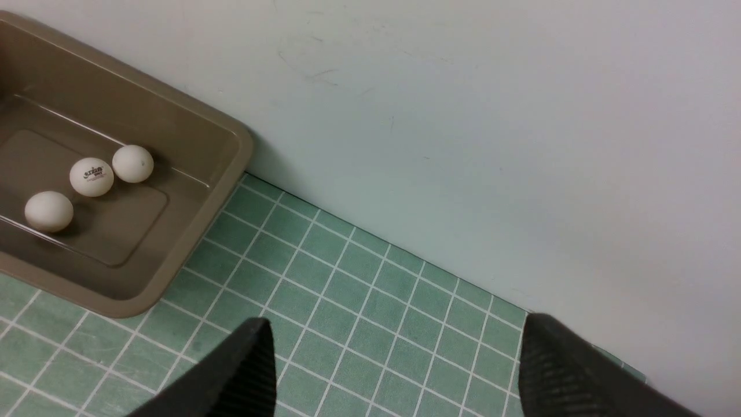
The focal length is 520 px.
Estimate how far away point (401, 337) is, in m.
0.59
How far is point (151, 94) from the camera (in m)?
0.53
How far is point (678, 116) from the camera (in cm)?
37.6
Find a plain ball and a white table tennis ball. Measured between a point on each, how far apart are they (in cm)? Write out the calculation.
Plain ball: at (50, 210), depth ≈ 49.8 cm
White table tennis ball: at (91, 172), depth ≈ 52.3 cm
Gap in the image plane ≈ 4.5 cm
Depth gap = 52.3 − 49.8 = 2.5 cm
Straight-line distance = √(gap in the image plane² + depth gap²) = √(4.5² + 2.5²) = 5.1 cm
